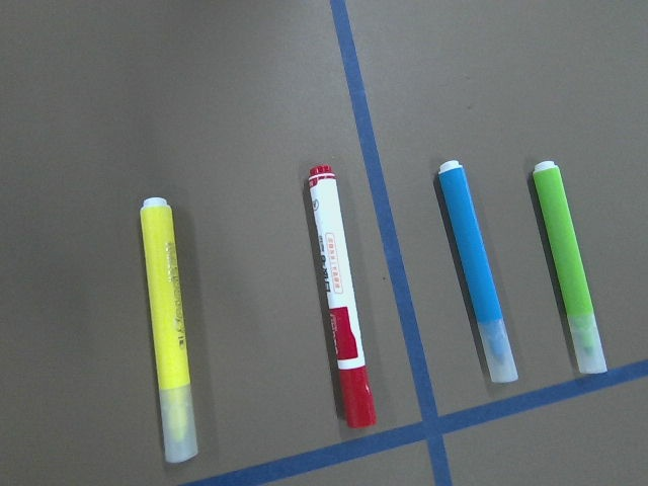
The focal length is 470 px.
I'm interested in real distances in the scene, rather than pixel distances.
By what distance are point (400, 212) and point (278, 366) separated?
11.6 cm

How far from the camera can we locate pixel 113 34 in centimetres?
26.8

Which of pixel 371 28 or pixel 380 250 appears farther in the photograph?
pixel 371 28

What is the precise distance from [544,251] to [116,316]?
0.846ft

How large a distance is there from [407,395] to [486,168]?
0.150 m

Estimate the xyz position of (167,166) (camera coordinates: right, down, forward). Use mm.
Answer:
(-87, -44, 263)

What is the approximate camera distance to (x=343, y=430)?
261 mm

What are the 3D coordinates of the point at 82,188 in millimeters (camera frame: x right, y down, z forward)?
(-130, -30, 252)

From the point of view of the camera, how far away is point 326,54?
0.292 m

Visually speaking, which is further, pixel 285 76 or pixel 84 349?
pixel 285 76

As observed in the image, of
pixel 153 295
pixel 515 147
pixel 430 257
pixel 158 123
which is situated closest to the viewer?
pixel 153 295

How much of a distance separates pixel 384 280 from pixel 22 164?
207 mm

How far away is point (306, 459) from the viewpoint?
0.835 feet

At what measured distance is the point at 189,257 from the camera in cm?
25.8

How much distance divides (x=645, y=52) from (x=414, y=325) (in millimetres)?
271

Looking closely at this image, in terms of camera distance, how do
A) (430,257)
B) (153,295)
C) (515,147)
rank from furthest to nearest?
(515,147) > (430,257) > (153,295)

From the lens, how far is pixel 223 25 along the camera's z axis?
0.925 ft

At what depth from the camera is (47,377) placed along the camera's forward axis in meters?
0.235

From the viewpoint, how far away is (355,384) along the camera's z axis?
0.252 metres

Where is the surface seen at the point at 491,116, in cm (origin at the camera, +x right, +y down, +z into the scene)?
(11.0, -8.4, 30.9)

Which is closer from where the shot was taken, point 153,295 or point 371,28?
point 153,295

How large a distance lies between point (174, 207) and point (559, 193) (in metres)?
0.233

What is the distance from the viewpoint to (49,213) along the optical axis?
0.247m
